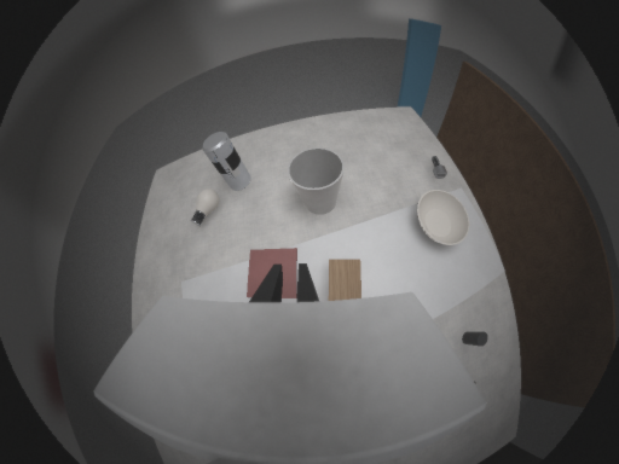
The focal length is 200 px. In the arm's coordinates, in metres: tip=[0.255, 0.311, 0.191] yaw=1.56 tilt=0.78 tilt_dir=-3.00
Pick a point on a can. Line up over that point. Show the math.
Can: at (226, 161)
Going straight down, the gripper lands at: (317, 296)
Offset right in the picture ≈ -0.145 m
Offset up in the picture ≈ 0.230 m
Picture right, in the arm's axes = (cos(yaw), sin(yaw)) = (cos(1.56), sin(1.56)) = (0.011, 1.000)
Picture up, in the arm's axes = (-sin(yaw), cos(yaw)) = (-1.000, 0.011)
Move = offset right × picture right + offset up × picture up = -0.145 × (0.011, 1.000) + 0.230 × (-1.000, 0.011) = (-0.232, -0.142) m
Target = tip + move = (0.255, 0.311) + (-0.232, -0.142) = (0.023, 0.169) m
Length of the move = √((-0.232)² + (-0.142)²) = 0.272 m
Lined up before the move (within 0.02 m)? 0.272 ≥ 0.02, so no
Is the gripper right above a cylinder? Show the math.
Cylinder: at (475, 338)
Going straight down, the gripper lands at: (317, 296)
Offset right in the picture ≈ 0.247 m
Offset up in the picture ≈ -0.109 m
Picture right, in the arm's axes = (cos(yaw), sin(yaw)) = (cos(1.56), sin(1.56)) = (0.011, 1.000)
Picture up, in the arm's axes = (-sin(yaw), cos(yaw)) = (-1.000, 0.011)
Move = offset right × picture right + offset up × picture up = 0.247 × (0.011, 1.000) + (-0.109) × (-1.000, 0.011) = (0.112, 0.246) m
Target = tip + move = (0.255, 0.311) + (0.112, 0.246) = (0.367, 0.557) m
Length of the move = √(0.112² + 0.246²) = 0.270 m
Lined up (within 0.02 m)? 0.270 ≥ 0.02, so no
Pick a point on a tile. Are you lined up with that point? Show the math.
Tile: at (264, 262)
Going straight down, the gripper lands at: (317, 296)
Offset right in the picture ≈ -0.090 m
Offset up in the picture ≈ 0.061 m
Picture right, in the arm's axes = (cos(yaw), sin(yaw)) = (cos(1.56), sin(1.56)) = (0.011, 1.000)
Picture up, in the arm's axes = (-sin(yaw), cos(yaw)) = (-1.000, 0.011)
Move = offset right × picture right + offset up × picture up = -0.090 × (0.011, 1.000) + 0.061 × (-1.000, 0.011) = (-0.062, -0.089) m
Target = tip + move = (0.255, 0.311) + (-0.062, -0.089) = (0.193, 0.222) m
Length of the move = √((-0.062)² + (-0.089)²) = 0.108 m
Lined up (within 0.02 m)? 0.108 ≥ 0.02, so no
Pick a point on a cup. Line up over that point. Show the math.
Cup: at (314, 175)
Going straight down, the gripper lands at: (317, 296)
Offset right in the picture ≈ 0.011 m
Offset up in the picture ≈ 0.209 m
Picture right, in the arm's axes = (cos(yaw), sin(yaw)) = (cos(1.56), sin(1.56)) = (0.011, 1.000)
Picture up, in the arm's axes = (-sin(yaw), cos(yaw)) = (-1.000, 0.011)
Move = offset right × picture right + offset up × picture up = 0.011 × (0.011, 1.000) + 0.209 × (-1.000, 0.011) = (-0.209, 0.013) m
Target = tip + move = (0.255, 0.311) + (-0.209, 0.013) = (0.046, 0.324) m
Length of the move = √((-0.209)² + 0.013²) = 0.209 m
Lined up before the move (within 0.02 m)? 0.209 ≥ 0.02, so no
